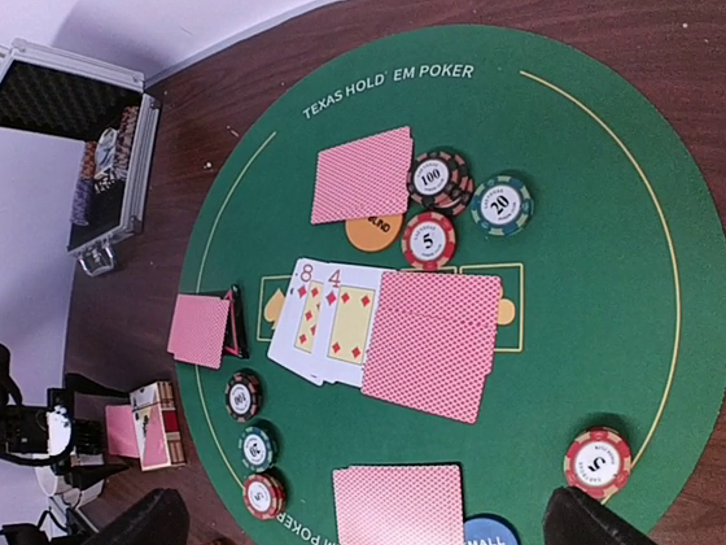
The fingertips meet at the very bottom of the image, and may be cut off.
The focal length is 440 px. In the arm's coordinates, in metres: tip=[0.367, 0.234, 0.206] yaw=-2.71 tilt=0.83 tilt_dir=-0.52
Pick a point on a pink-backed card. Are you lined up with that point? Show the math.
Pink-backed card: pixel (399, 510)
Spot straight below the gripper: (532, 432)
Offset right in the picture ≈ -0.093 m
Offset up in the picture ≈ -0.057 m
Picture right, in the arm's axes = (cos(yaw), sin(yaw)) = (cos(-2.71), sin(-2.71)) = (-0.908, -0.418)
Picture up, in the arm's axes = (-sin(yaw), cos(yaw)) = (0.418, -0.908)
Move = offset right · picture right + offset up · picture up = -0.093 · (-0.908, -0.418) + (-0.057) · (0.418, -0.908) = (0.061, 0.091) m
New position = tip + move = (0.367, 0.234) + (0.061, 0.091) = (0.428, 0.325) m
Distance to move = √(0.061² + 0.091²) = 0.110 m
Lined up (within 0.02 m)? 0.110 ≥ 0.02, so no
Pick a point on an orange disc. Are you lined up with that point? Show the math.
Orange disc: pixel (371, 232)
Spot straight below the gripper: (532, 432)
Offset right in the picture ≈ -0.107 m
Offset up in the picture ≈ 0.146 m
Picture right, in the arm's axes = (cos(yaw), sin(yaw)) = (cos(-2.71), sin(-2.71)) = (-0.908, -0.418)
Picture up, in the arm's axes = (-sin(yaw), cos(yaw)) = (0.418, -0.908)
Move = offset right · picture right + offset up · picture up = -0.107 · (-0.908, -0.418) + 0.146 · (0.418, -0.908) = (0.158, -0.088) m
New position = tip + move = (0.367, 0.234) + (0.158, -0.088) = (0.525, 0.146) m
Distance to move = √(0.158² + (-0.088)²) = 0.181 m
Lined up (within 0.02 m)? 0.181 ≥ 0.02, so no
